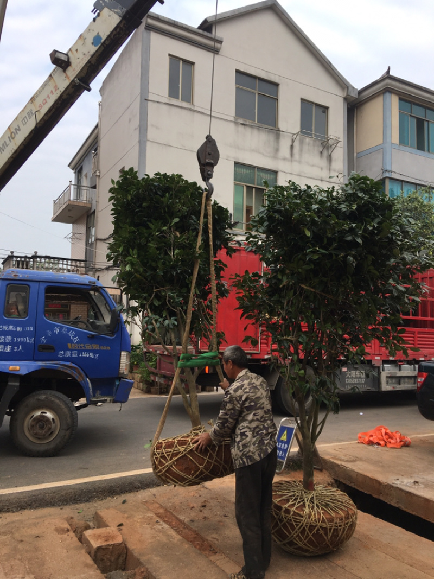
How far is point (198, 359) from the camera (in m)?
3.631
